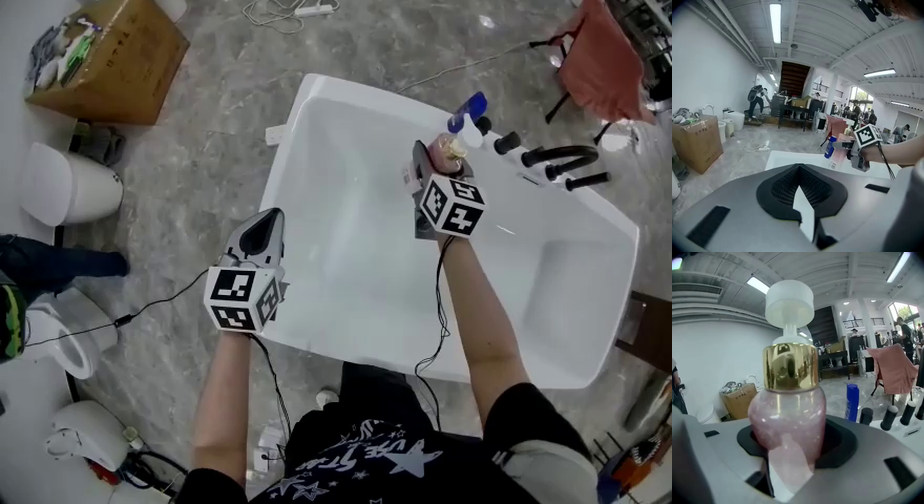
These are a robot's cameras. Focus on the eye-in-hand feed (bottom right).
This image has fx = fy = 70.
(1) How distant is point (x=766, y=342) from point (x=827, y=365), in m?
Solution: The distance is about 2.60 m.
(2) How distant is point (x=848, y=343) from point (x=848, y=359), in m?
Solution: The distance is about 0.62 m.
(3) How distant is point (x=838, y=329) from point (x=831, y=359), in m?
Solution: The distance is about 2.00 m.
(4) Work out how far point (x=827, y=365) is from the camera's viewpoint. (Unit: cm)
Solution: Approximately 265 cm.
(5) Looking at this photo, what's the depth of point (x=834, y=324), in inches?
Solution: Looks like 118 in.
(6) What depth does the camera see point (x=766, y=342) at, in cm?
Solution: About 272 cm.
